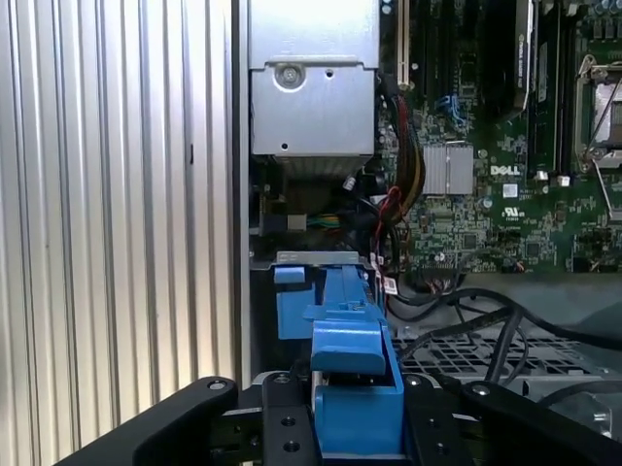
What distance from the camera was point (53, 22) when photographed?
0.346 m

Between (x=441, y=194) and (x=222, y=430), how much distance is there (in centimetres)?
28.9

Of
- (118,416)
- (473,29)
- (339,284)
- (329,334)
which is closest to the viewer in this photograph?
(329,334)

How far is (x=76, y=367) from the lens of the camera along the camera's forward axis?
35.9cm

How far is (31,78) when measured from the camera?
0.347m

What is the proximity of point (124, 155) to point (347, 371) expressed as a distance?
0.326m

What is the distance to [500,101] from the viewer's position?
0.950 ft

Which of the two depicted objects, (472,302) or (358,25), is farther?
(472,302)

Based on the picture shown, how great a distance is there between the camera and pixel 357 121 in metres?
0.194

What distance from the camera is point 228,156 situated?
35.6cm

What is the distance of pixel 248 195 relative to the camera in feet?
0.647

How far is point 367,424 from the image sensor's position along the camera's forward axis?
10.1 cm

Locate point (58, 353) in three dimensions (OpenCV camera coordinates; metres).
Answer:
(-0.236, 0.109, 0.357)

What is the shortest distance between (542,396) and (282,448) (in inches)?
10.13

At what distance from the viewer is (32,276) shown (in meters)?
0.353

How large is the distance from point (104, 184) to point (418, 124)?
0.948 feet

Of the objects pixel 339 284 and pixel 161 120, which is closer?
pixel 339 284

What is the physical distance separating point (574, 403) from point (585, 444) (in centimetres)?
19.2

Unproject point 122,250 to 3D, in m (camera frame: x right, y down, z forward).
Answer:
(-0.174, 0.012, 0.355)

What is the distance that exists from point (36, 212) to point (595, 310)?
53.0 centimetres

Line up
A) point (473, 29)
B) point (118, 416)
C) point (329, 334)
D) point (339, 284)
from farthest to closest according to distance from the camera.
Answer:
point (118, 416), point (473, 29), point (339, 284), point (329, 334)

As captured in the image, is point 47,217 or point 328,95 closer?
point 328,95

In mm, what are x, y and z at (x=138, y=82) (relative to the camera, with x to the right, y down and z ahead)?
(-158, -144, 350)
